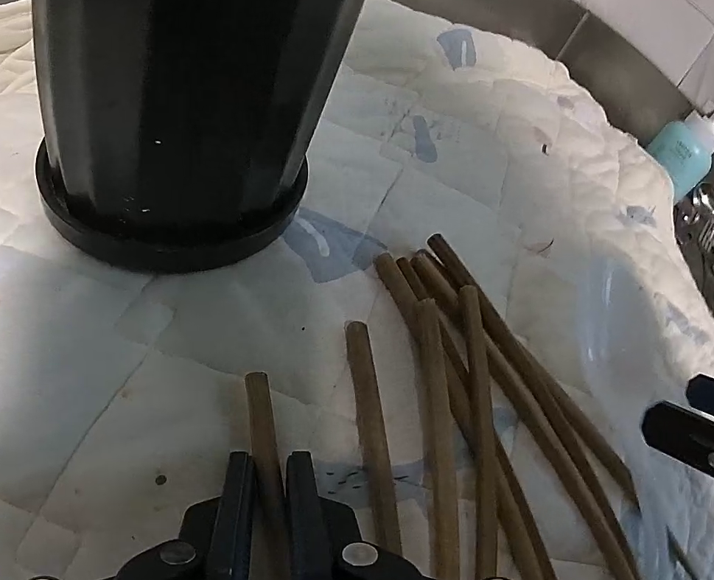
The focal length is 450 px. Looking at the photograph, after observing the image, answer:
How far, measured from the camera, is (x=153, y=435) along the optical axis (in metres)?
0.118

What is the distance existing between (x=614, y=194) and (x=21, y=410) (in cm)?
42.4

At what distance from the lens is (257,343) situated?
0.490 feet

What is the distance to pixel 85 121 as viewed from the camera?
0.344 feet

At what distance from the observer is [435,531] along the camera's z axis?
5.17 inches

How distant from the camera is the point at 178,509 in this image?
109 millimetres

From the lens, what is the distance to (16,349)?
11.3 cm

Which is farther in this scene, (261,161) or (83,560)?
(261,161)

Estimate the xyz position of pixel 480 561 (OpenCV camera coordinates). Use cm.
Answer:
(4.6, 8.8, 12.9)

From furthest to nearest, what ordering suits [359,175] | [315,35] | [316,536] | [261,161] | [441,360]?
[359,175], [441,360], [261,161], [315,35], [316,536]

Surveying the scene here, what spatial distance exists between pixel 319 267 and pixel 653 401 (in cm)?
20.9

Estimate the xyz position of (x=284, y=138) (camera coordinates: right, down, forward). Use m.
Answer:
(-0.021, -0.048, 0.136)

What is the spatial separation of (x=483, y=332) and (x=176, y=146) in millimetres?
136

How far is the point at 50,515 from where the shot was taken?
0.092 meters

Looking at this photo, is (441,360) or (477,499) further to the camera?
(441,360)

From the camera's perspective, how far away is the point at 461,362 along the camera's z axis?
0.564 feet

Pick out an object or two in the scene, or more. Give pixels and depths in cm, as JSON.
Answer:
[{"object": "black pot", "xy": [192, 78], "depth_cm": 9.8}]

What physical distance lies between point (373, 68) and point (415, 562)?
29.5 centimetres
